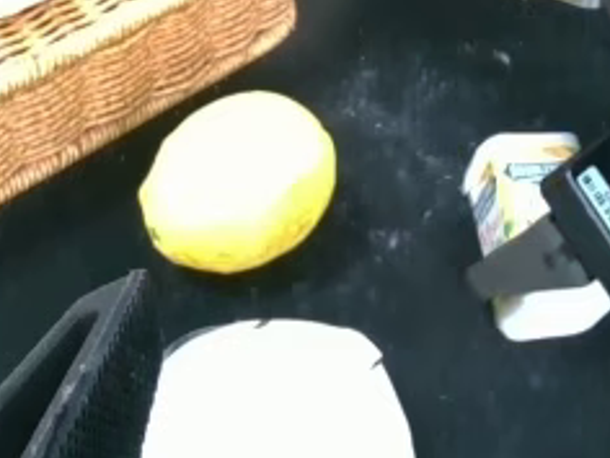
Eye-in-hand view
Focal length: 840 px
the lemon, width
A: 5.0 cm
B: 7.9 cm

B

